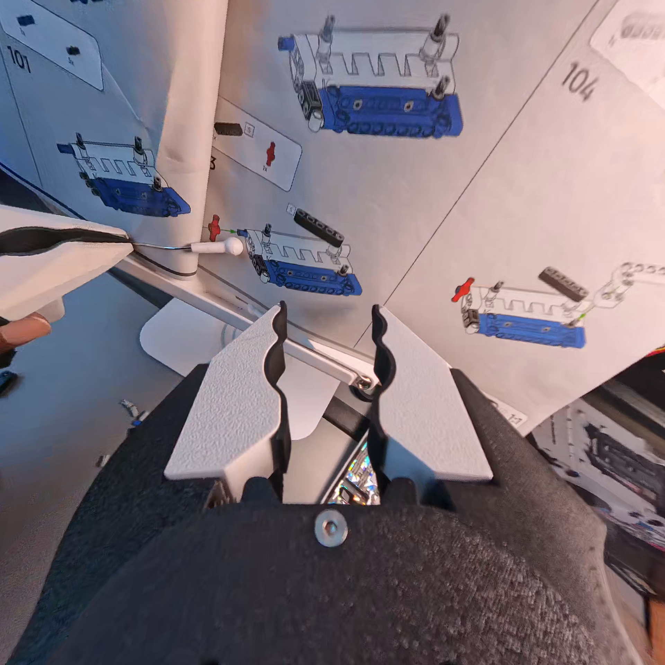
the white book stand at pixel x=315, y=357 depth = 7.1 inches
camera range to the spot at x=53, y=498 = 9.4 inches
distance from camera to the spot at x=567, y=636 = 1.5 inches
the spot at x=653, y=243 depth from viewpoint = 4.9 inches
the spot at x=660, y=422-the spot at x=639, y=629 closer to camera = The spot at x=660, y=422
